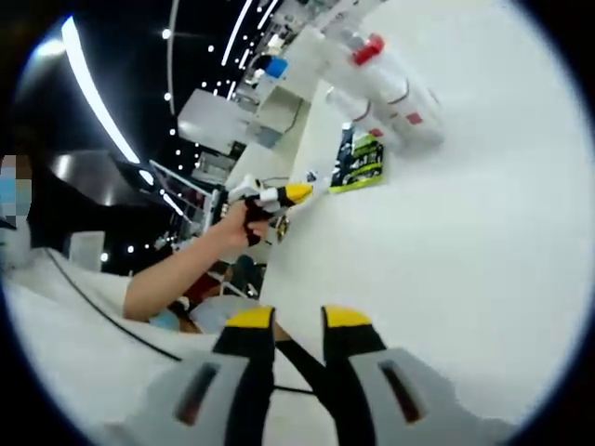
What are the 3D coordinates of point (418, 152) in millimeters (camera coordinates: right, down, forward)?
(148, -84, 198)

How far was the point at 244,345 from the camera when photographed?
69 mm

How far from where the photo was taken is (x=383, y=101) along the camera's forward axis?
15.9 cm

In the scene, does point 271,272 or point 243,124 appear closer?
point 271,272

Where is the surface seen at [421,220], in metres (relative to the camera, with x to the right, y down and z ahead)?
(0.130, 0.000, 0.178)

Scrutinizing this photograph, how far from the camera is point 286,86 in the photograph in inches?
95.27

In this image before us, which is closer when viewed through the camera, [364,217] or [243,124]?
[364,217]

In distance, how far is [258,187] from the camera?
1.388 ft

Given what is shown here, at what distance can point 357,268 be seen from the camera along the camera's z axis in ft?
0.79

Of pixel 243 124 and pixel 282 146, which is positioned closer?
pixel 282 146

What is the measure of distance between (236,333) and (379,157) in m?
0.27

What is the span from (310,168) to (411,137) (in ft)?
0.96

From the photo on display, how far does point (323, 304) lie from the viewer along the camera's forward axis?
0.28 m

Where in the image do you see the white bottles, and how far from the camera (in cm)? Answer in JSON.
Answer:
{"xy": [391, 89], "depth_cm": 13.2}

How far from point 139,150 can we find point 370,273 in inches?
175.57

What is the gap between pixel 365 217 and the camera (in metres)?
0.26

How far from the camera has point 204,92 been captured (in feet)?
11.61

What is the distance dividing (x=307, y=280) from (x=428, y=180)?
0.25m
